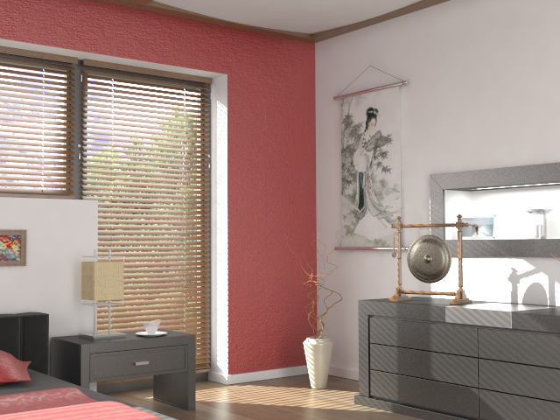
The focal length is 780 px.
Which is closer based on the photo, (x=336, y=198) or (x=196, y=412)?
(x=196, y=412)

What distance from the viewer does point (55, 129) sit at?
4698 millimetres

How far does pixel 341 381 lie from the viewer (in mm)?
5334

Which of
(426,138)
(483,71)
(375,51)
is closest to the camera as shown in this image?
(483,71)

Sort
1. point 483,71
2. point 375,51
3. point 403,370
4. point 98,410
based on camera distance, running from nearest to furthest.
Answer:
1. point 98,410
2. point 403,370
3. point 483,71
4. point 375,51

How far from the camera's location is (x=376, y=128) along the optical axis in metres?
5.27

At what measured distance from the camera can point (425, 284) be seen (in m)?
4.92

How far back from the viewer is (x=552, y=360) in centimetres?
360

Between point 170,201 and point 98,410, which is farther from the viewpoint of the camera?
point 170,201

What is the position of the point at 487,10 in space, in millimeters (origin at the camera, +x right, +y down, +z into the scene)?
(1225, -1180, 4606)

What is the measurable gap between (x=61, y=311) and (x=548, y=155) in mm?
2847

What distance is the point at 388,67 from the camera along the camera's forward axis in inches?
206

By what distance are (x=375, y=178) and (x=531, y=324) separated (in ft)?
5.99

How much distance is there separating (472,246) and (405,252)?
1.80ft

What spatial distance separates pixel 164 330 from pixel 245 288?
2.75 feet

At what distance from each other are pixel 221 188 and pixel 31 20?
165 cm

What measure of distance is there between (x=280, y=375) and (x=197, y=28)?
2460 mm

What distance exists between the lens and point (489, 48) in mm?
4592

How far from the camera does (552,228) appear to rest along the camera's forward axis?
452 centimetres

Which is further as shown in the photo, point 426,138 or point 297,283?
point 297,283

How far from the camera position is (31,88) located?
15.3 ft

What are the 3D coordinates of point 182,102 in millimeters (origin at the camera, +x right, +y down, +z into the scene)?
(-675, -741, 5345)

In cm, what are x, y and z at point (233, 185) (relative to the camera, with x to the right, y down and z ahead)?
(-32, -16, 530)
